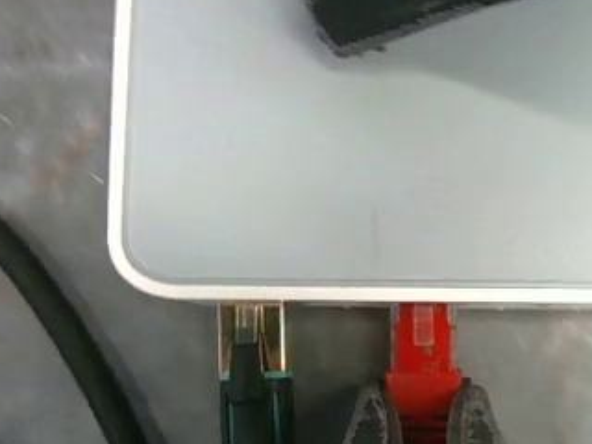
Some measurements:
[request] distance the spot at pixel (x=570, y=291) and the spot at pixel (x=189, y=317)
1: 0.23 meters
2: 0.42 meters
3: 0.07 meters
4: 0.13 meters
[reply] 3: 0.07 meters
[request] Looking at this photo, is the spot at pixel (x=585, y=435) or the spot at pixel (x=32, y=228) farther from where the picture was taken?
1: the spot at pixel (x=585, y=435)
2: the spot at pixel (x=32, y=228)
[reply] 2: the spot at pixel (x=32, y=228)
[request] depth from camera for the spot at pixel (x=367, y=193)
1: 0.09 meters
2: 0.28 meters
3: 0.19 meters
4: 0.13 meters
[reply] 4: 0.13 meters
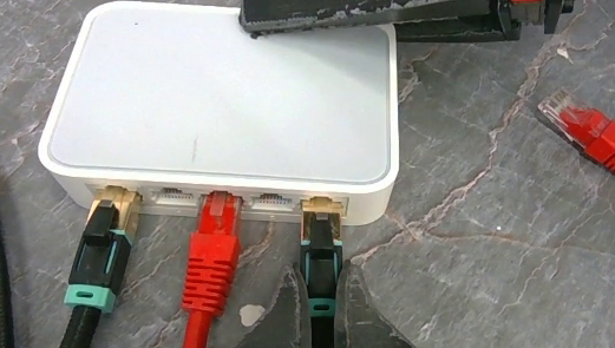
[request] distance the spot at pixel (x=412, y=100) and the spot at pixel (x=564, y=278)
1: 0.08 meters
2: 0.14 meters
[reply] 1: 0.08 meters
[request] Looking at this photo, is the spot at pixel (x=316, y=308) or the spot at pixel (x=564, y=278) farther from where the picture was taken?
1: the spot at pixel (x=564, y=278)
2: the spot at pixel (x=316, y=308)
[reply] 1: the spot at pixel (x=564, y=278)
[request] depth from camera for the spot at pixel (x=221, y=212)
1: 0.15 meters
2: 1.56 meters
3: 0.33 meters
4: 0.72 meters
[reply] 1: 0.15 meters
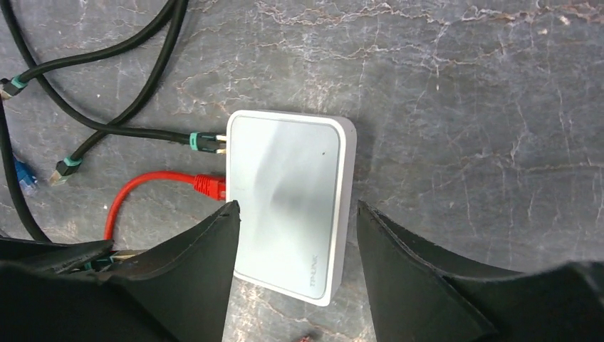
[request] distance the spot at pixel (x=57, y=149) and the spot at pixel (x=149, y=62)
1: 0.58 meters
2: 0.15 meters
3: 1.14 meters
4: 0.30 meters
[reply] 2: 0.15 meters
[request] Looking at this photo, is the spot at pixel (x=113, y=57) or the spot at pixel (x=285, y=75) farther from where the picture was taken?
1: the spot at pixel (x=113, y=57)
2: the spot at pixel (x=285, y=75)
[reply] 1: the spot at pixel (x=113, y=57)
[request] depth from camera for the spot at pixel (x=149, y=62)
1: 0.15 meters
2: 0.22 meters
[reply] 2: 0.22 meters
